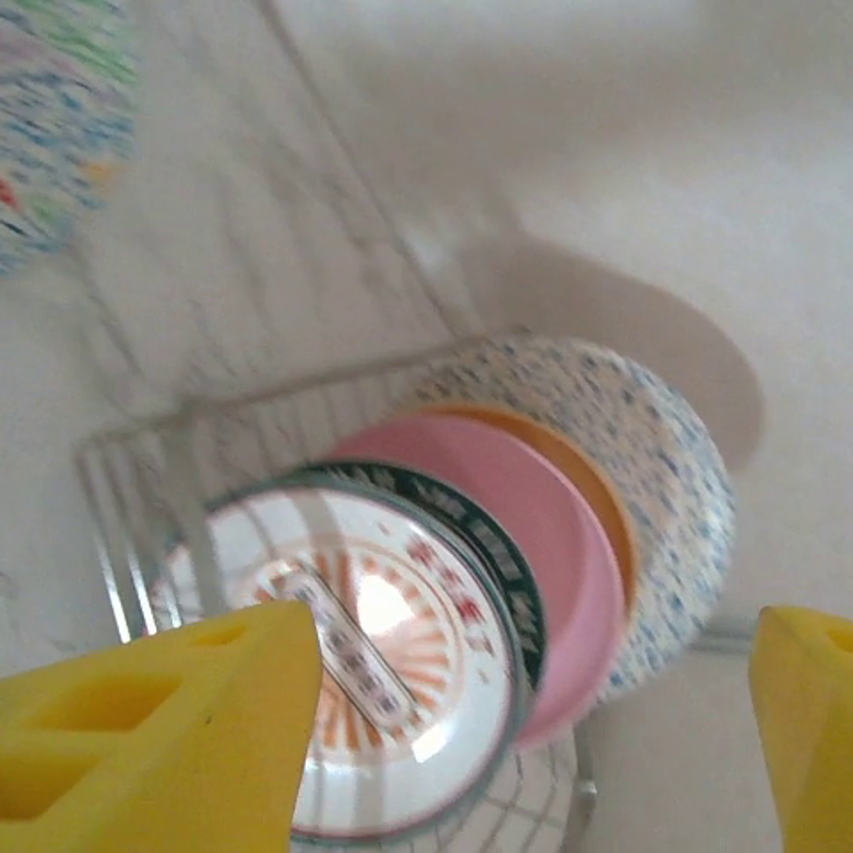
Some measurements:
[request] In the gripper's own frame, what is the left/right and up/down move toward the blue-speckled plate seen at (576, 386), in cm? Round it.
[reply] The gripper should go 2 cm to the right and 13 cm down.
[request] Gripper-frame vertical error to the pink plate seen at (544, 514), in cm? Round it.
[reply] The TCP, moving up or down in the tool frame to center on the pink plate seen at (544, 514), needs to go 14 cm down.
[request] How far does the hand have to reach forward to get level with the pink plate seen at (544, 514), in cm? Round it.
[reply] About 21 cm.
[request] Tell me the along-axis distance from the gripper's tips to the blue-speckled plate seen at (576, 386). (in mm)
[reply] 330 mm.
